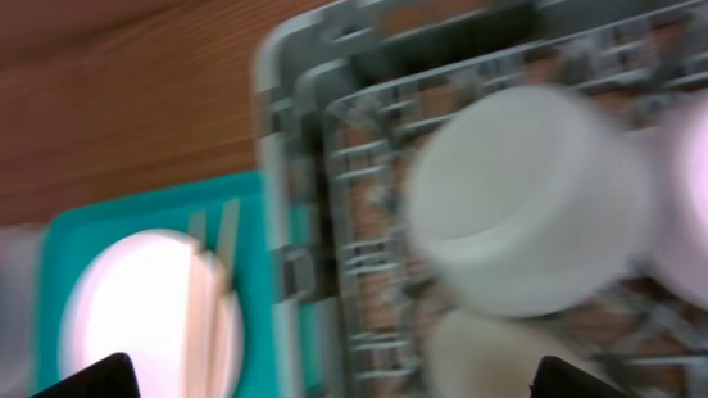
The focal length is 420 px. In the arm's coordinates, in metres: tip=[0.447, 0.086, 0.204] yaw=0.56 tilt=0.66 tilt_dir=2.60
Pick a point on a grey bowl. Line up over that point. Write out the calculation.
Grey bowl: at (522, 200)
Spot straight below the gripper: (431, 318)
Offset right in the image ≈ 0.050 m
Offset up in the image ≈ 0.055 m
Image right, in the arm's axes = (cos(yaw), sin(yaw)) = (cos(0.56), sin(0.56)) = (0.847, 0.531)
Image up, in the arm's axes = (-sin(yaw), cos(yaw)) = (-0.531, 0.847)
Move = offset right * image right + offset up * image up = 0.050 * (0.847, 0.531) + 0.055 * (-0.531, 0.847) = (0.013, 0.073) m
Target = tip + move = (0.447, 0.086) + (0.013, 0.073) = (0.460, 0.159) m
Length of the move = sqrt(0.013^2 + 0.073^2) = 0.074 m
Lined up already (within 0.02 m)? 0.074 >= 0.02, so no
